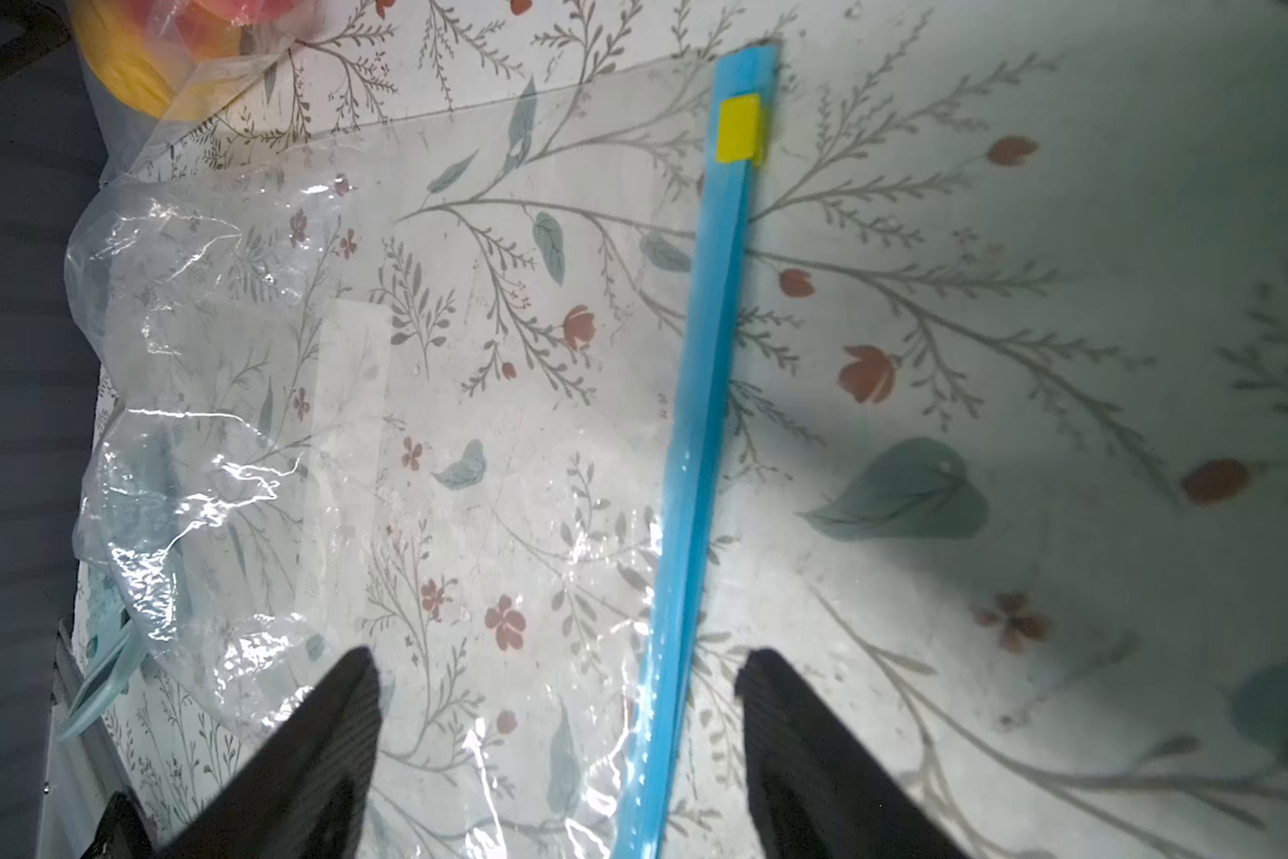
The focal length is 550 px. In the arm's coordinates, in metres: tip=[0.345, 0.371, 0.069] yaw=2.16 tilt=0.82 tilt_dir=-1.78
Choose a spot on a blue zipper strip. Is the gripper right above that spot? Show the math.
Blue zipper strip: pixel (747, 73)
Spot straight below the gripper: (703, 596)
Offset right in the picture ≈ 0.017 m
Offset up in the picture ≈ 0.120 m
Picture right, in the arm's axes = (cos(yaw), sin(yaw)) = (cos(2.16), sin(2.16)) = (-0.556, 0.831)
Picture up, in the arm's axes = (-sin(yaw), cos(yaw)) = (-0.831, -0.556)
Move = offset right × picture right + offset up × picture up = 0.017 × (-0.556, 0.831) + 0.120 × (-0.831, -0.556) = (-0.109, -0.053) m
Target = tip + move = (0.345, 0.371) + (-0.109, -0.053) = (0.236, 0.318) m
Distance to move = √((-0.109)² + (-0.053)²) = 0.121 m
Lined up (within 0.02 m)? 0.121 ≥ 0.02, so no
